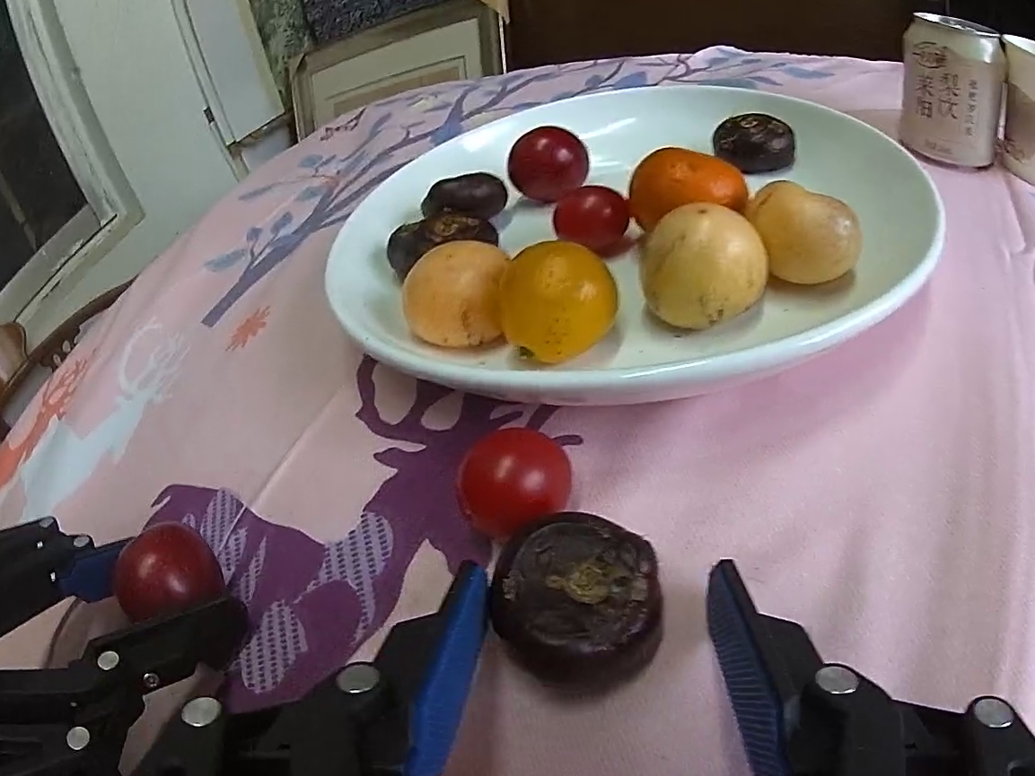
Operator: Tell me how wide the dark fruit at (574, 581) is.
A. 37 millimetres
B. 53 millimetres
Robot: A
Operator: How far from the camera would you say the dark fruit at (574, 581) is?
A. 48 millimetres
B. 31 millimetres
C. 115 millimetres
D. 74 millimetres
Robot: C
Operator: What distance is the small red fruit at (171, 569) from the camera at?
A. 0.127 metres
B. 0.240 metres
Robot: A
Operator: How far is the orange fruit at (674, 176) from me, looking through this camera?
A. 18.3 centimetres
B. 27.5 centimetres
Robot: A
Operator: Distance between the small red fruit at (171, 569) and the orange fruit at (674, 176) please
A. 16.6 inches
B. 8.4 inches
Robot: B
